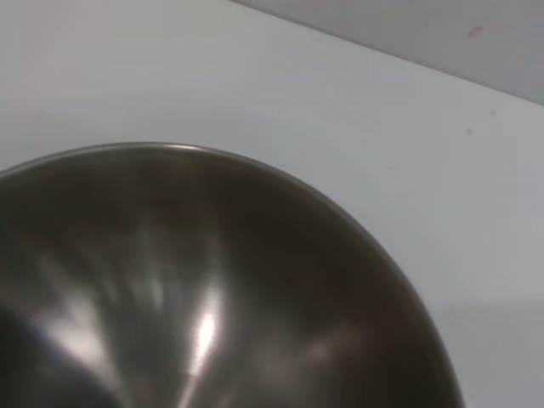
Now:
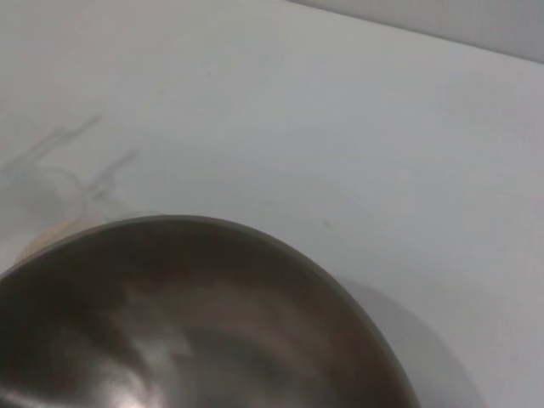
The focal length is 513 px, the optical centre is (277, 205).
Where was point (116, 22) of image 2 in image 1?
out of view
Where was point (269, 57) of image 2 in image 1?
[50, 16]
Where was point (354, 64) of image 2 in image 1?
[150, 29]
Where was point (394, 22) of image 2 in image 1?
out of view
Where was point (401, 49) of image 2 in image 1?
[202, 15]
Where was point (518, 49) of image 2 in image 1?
[318, 22]
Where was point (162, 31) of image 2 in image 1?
out of view
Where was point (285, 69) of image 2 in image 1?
[68, 31]
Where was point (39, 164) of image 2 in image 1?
out of view
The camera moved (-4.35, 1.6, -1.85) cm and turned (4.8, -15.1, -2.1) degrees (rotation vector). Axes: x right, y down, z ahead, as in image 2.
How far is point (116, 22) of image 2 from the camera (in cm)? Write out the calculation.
In image 1: out of view, so can't triangulate
Estimated depth ≈ 44.1 cm
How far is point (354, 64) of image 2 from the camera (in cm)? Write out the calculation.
In image 1: (150, 29)
Lens distortion: small
Corrected for the turn = (150, 29) rotated by (-4.8, 15.1, 2.1) degrees = (294, 78)
Parallax in x = 294 − 354 = -60 px
Pixels from centre = 294 − 277 = 17 px
Depth = (focal length × move right − pixels from centre × move ahead) ÷ parallax = (513 × (-4.35) − 17 × (-1.85)) ÷ (-60) = (-2231.55 − (-31.45)) ÷ (-60) = -2200.1 ÷ (-60) = 36.7 cm
